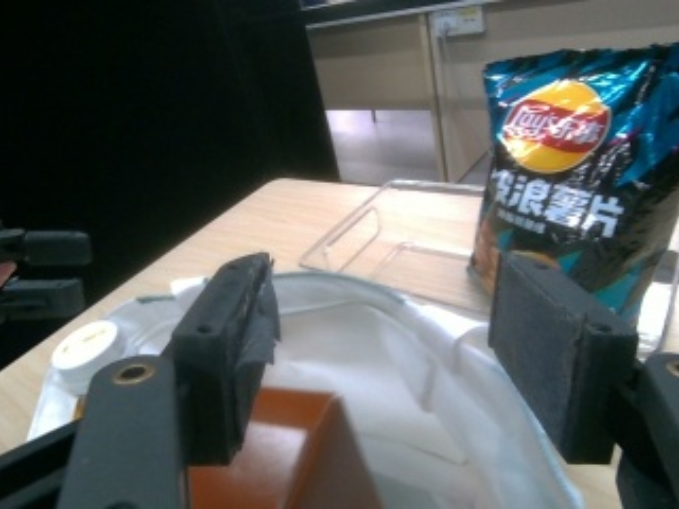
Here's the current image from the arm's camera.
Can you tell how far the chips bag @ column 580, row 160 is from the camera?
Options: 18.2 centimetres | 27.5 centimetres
27.5 centimetres
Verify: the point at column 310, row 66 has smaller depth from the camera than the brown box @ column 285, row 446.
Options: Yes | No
No
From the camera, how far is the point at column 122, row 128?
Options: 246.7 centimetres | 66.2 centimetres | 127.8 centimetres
127.8 centimetres
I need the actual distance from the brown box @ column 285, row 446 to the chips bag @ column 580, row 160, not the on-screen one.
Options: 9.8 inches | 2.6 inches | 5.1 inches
9.8 inches
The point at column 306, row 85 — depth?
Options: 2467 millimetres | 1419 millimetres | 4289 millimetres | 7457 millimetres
1419 millimetres
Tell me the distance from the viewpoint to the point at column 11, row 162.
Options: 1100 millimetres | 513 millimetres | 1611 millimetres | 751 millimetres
1100 millimetres
